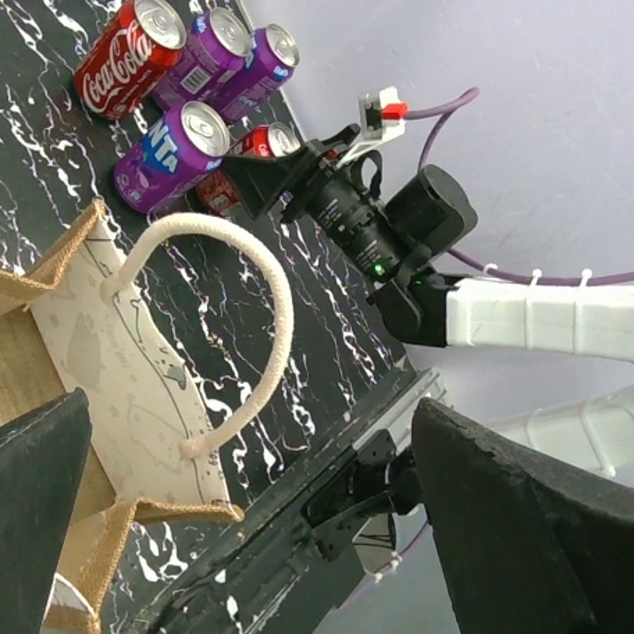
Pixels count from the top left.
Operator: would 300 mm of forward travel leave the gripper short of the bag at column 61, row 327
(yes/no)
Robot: no
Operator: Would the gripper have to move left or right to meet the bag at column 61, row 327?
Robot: left
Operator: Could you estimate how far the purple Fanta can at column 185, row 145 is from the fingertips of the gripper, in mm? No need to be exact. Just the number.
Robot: 373
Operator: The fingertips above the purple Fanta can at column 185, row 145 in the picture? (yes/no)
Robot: no
